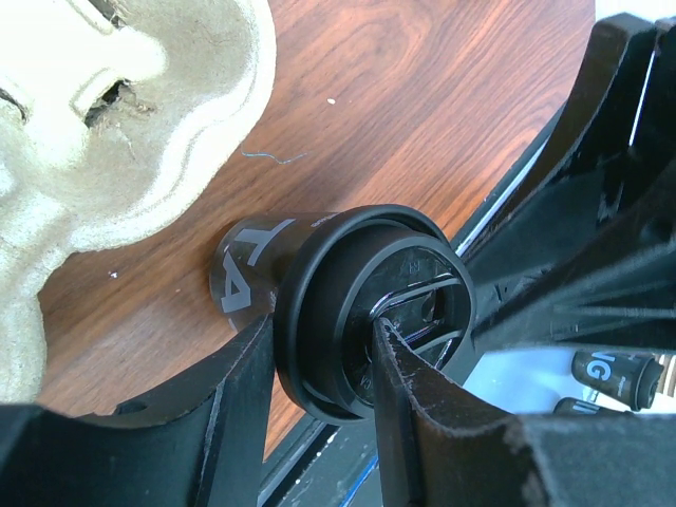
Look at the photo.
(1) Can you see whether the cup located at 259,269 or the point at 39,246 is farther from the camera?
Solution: the cup located at 259,269
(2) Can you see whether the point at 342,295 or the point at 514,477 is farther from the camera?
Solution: the point at 342,295
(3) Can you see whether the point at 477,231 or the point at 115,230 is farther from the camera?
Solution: the point at 477,231
